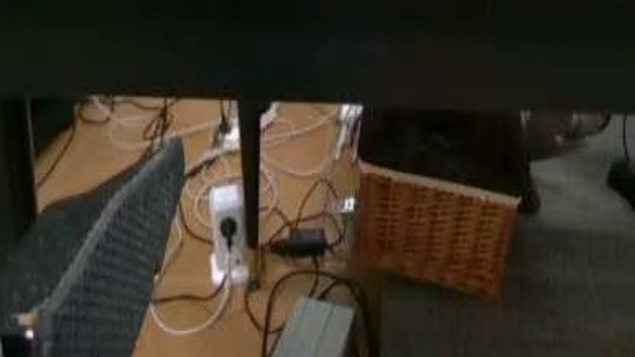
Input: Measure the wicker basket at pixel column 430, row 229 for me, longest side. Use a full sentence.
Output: The true length of the wicker basket at pixel column 430, row 229, not its pixel size, is 0.288 m.
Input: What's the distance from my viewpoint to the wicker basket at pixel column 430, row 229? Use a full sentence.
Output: The distance between the lens and the wicker basket at pixel column 430, row 229 is 1.026 m.
